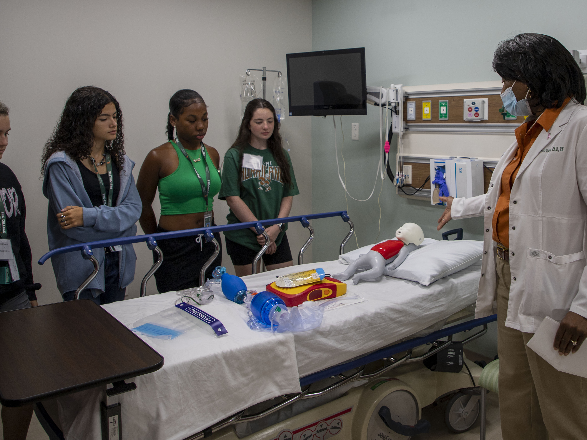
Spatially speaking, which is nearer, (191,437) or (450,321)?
(191,437)

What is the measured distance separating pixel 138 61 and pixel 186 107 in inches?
38.4

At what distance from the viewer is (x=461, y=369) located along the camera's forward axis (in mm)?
2052

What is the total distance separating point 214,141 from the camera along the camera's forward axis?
3.62 meters

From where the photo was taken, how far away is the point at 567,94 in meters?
1.37

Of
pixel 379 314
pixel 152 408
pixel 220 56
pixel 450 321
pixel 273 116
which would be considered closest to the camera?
pixel 152 408

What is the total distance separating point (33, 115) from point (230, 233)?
4.65ft

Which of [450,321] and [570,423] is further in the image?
[450,321]

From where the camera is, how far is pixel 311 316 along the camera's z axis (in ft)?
5.27

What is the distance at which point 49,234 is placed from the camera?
6.60 ft

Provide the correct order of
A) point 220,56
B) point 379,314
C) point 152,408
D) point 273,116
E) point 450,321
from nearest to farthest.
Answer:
point 152,408 < point 379,314 < point 450,321 < point 273,116 < point 220,56

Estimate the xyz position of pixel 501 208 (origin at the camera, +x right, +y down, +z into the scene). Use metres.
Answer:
(0.69, -0.04, 1.54)

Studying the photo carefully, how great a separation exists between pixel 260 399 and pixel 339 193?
8.71ft

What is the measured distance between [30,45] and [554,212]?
2.93m

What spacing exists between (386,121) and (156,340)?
243 centimetres

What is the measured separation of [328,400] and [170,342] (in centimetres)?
72

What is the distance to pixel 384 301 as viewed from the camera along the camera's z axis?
1801 millimetres

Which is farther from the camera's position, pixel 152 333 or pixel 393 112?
pixel 393 112

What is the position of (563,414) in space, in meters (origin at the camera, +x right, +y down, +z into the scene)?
(0.82, 0.59, 1.42)

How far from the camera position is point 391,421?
1.85 m

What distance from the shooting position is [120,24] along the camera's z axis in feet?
10.2

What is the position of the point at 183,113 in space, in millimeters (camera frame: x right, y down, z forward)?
(-593, -577, 2519)

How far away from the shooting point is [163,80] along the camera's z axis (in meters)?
3.31
